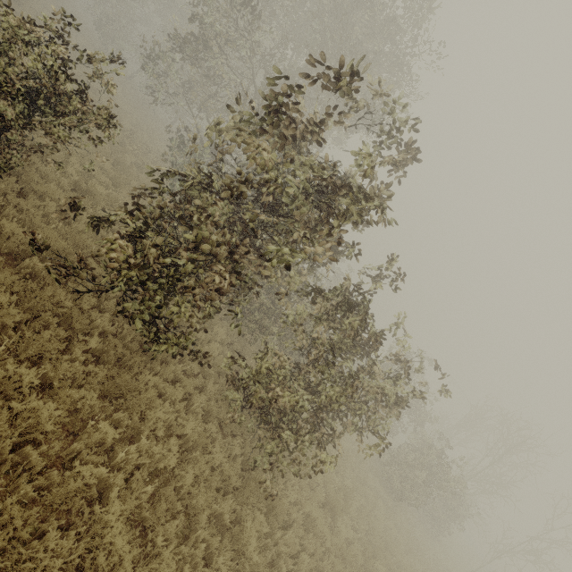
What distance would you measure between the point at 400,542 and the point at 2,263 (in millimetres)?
17413

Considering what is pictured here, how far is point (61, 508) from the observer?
4035mm

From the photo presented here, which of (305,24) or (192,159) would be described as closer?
(192,159)

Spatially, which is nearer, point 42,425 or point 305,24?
point 42,425

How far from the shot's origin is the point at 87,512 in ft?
12.9

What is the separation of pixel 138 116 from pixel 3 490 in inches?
1084

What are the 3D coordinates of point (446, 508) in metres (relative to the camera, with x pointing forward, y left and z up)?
(18.39, -10.32, -14.28)

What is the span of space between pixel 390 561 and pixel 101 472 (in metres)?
11.9

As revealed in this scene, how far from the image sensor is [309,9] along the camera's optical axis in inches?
663

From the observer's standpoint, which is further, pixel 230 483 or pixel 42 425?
pixel 230 483

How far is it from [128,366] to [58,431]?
80.7 inches

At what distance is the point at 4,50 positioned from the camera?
14.9 ft

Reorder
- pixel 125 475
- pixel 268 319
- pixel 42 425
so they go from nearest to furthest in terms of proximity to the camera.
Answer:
pixel 42 425, pixel 125 475, pixel 268 319

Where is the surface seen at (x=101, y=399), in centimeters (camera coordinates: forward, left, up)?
(553, 357, -219)

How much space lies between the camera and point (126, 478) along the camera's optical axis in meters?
5.05

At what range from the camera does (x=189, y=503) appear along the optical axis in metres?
5.81

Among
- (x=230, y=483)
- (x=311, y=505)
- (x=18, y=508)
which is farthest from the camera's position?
(x=311, y=505)

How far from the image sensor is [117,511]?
13.6ft

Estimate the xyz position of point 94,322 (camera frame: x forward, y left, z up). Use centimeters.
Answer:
(620, 416, -79)

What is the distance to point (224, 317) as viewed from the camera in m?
13.1

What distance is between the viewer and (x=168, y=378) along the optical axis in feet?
24.0

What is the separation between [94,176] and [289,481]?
1250 centimetres
